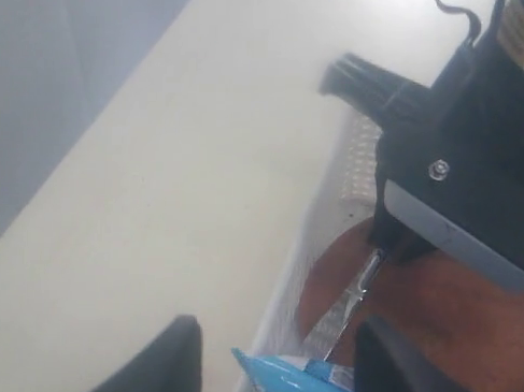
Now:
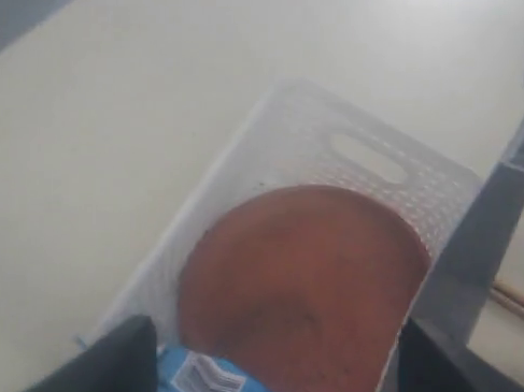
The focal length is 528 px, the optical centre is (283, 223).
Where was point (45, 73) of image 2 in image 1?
[97, 183]
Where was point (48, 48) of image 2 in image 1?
[95, 160]
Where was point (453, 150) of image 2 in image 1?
hidden
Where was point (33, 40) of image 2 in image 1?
[80, 156]
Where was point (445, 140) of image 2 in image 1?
hidden
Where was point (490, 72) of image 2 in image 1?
hidden
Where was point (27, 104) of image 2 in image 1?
[87, 216]
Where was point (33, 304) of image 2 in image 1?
out of view
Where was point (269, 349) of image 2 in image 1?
out of view
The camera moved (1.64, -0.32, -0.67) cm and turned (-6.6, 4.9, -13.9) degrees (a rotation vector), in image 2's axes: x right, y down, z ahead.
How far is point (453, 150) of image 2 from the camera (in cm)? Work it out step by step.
Match in image 1: hidden, so can't triangulate
Depth by eye ≈ 45.6 cm
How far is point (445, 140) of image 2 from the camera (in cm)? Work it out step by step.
Match in image 1: hidden, so can't triangulate
Depth by eye ≈ 45.9 cm
